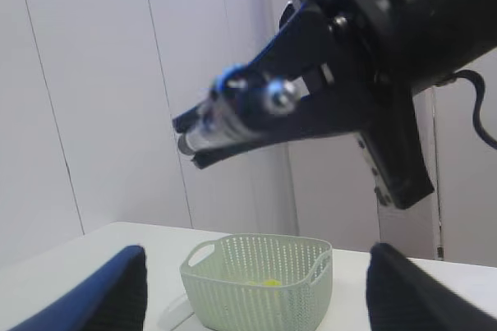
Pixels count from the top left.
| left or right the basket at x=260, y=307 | Right |
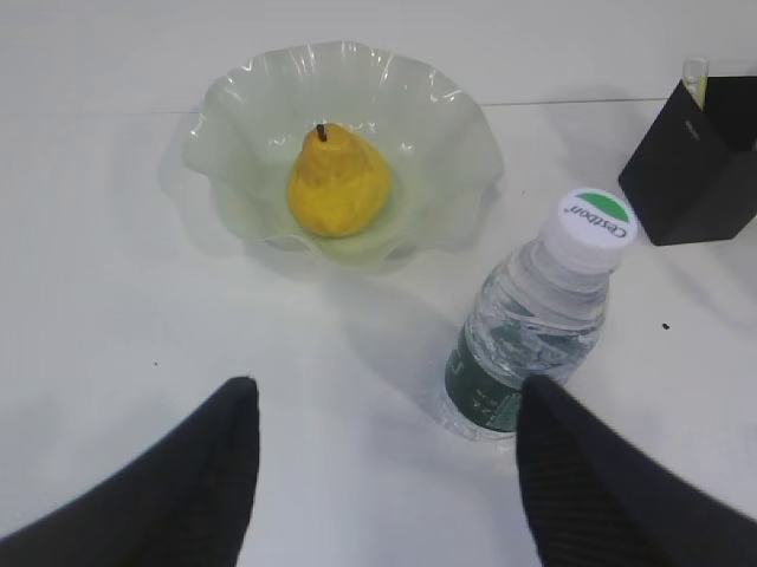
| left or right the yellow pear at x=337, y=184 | Left |
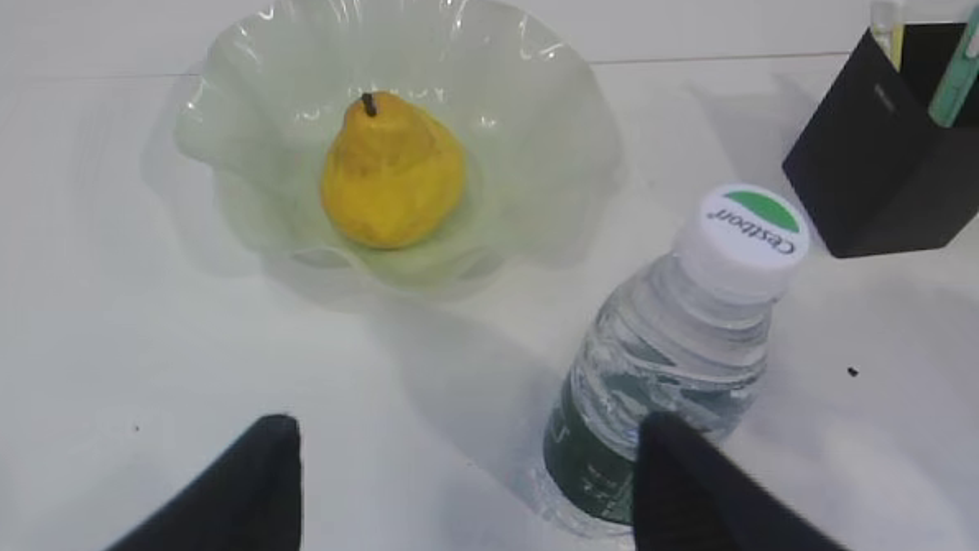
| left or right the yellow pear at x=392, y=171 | Left |
